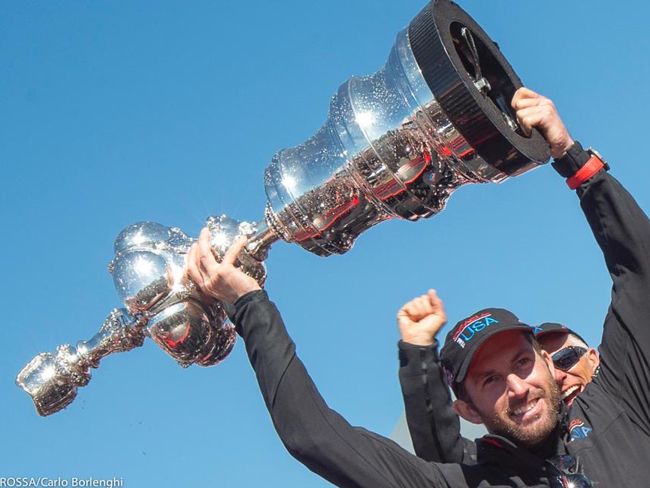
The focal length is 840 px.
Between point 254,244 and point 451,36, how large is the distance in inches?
52.4

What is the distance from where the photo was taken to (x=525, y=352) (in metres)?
3.47

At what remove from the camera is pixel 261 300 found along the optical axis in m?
3.47

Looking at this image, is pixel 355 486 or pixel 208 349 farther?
pixel 208 349

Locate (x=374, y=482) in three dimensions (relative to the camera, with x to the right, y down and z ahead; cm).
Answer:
(18, 88, 312)

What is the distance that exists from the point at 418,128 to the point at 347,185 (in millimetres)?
436

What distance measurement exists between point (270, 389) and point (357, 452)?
40 centimetres

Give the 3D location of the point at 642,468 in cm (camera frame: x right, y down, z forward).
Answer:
(120, 85, 317)

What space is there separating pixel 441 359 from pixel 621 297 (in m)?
0.80

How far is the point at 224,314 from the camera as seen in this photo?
4216mm

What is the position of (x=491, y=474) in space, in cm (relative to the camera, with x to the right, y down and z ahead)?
(65, 90, 330)

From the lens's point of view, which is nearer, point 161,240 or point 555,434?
point 555,434

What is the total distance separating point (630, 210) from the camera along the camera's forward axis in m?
3.50

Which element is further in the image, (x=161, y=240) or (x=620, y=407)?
(x=161, y=240)

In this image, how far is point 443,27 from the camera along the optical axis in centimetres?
358

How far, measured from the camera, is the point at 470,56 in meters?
3.82

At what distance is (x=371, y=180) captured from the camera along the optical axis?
375 centimetres

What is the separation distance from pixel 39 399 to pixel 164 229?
1154mm

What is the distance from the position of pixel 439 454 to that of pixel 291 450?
3.43 ft

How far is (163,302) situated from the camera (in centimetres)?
412

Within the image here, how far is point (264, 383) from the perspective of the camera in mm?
3272
